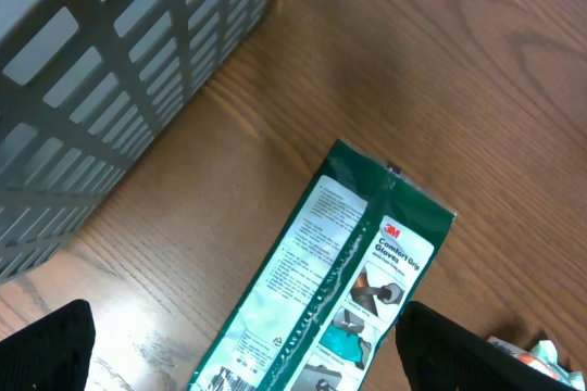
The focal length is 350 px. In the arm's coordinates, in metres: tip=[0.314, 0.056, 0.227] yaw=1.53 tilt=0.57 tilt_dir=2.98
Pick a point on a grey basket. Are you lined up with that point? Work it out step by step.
Grey basket: pixel (14, 151)
Where the gripper would land: (221, 260)
Error right in the image ≈ -0.080 m
Error up in the image ≈ 0.053 m
Image right, in the arm's axes = (cos(yaw), sin(yaw)) = (cos(1.53), sin(1.53)) = (0.041, 0.999)
Image up, in the arm's axes = (-sin(yaw), cos(yaw)) = (-0.999, 0.041)
Move = error right · image right + error up · image up = -0.080 · (0.041, 0.999) + 0.053 · (-0.999, 0.041) = (-0.056, -0.078) m
New position = tip + move = (0.314, 0.056) + (-0.056, -0.078) = (0.258, -0.022) m
Length of the move = √((-0.056)² + (-0.078)²) = 0.096 m
Lined up (within 0.02 m)? 0.096 ≥ 0.02, so no
